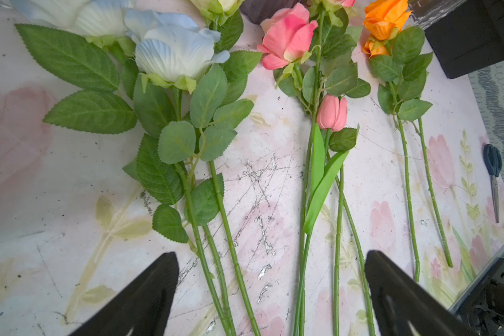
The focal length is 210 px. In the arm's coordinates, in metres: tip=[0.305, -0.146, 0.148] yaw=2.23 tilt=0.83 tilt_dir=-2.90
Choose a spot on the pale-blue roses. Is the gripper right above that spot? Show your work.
Pale-blue roses: pixel (174, 50)
Spot straight below the gripper: (218, 233)
Gap right in the image: about -0.057 m
Gap up in the image: about 0.131 m
Image right, in the arm's axes = (cos(yaw), sin(yaw)) = (cos(2.23), sin(2.23)) = (-0.612, 0.790)
Image up, in the arm's axes = (-sin(yaw), cos(yaw)) = (-0.790, -0.612)
Move = gap right * image right + gap up * image up = -0.057 * (-0.612, 0.790) + 0.131 * (-0.790, -0.612) = (-0.069, -0.125) m
Goal = tip + move = (0.305, -0.146) + (-0.069, -0.125) = (0.236, -0.271) m
Length of the move = sqrt((-0.069)^2 + (-0.125)^2) = 0.143 m
Lined up (within 0.02 m)? 0.143 >= 0.02, so no
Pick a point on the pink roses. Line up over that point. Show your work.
Pink roses: pixel (287, 35)
Spot straight below the gripper: (218, 233)
Gap right in the image: about 0.052 m
Gap up in the image: about 0.199 m
Image right, in the arm's axes = (cos(yaw), sin(yaw)) = (cos(2.23), sin(2.23)) = (-0.612, 0.790)
Image up, in the arm's axes = (-sin(yaw), cos(yaw)) = (-0.790, -0.612)
Move = gap right * image right + gap up * image up = 0.052 * (-0.612, 0.790) + 0.199 * (-0.790, -0.612) = (-0.189, -0.081) m
Goal = tip + move = (0.305, -0.146) + (-0.189, -0.081) = (0.116, -0.227) m
Length of the move = sqrt((-0.189)^2 + (-0.081)^2) = 0.206 m
Lined up before the move (within 0.02 m)? 0.206 >= 0.02, so no
